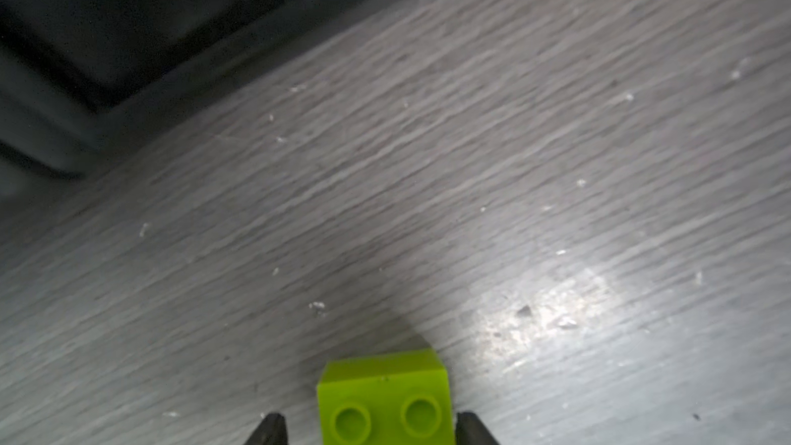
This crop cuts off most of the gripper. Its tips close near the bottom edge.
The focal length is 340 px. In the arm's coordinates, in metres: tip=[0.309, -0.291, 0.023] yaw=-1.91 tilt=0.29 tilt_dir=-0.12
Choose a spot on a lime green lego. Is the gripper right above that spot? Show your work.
Lime green lego: pixel (383, 397)
Where the gripper would land: (363, 438)
Gap right in the image ≈ 0.005 m
Gap up in the image ≈ 0.019 m
Image right, in the arm's axes = (cos(yaw), sin(yaw)) = (cos(-1.91), sin(-1.91)) = (-0.333, -0.943)
Image up, in the arm's axes = (-sin(yaw), cos(yaw)) = (0.943, -0.333)
Move = gap right × image right + gap up × image up = 0.005 × (-0.333, -0.943) + 0.019 × (0.943, -0.333) = (0.016, -0.011) m
New position = tip + move = (0.309, -0.291) + (0.016, -0.011) = (0.325, -0.302) m
Distance to move = √(0.016² + (-0.011)²) = 0.019 m
Lined up (within 0.02 m)? 0.019 < 0.02, so yes
